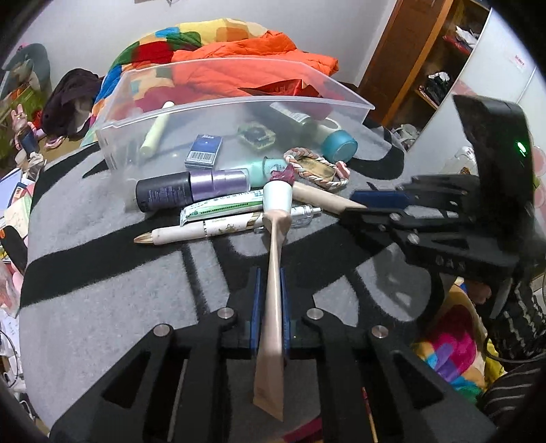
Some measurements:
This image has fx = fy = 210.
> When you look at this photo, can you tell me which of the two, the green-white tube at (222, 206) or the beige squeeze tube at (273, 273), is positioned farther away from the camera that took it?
The green-white tube
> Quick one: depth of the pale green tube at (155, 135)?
Roughly 11.8 cm
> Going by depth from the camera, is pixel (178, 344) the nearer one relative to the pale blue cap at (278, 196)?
Yes
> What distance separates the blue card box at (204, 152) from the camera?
Roughly 15.4 cm
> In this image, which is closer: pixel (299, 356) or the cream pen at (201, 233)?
Pixel (299, 356)
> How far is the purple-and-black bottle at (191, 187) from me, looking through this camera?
Roughly 14.2 cm
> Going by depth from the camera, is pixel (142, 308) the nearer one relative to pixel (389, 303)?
Yes
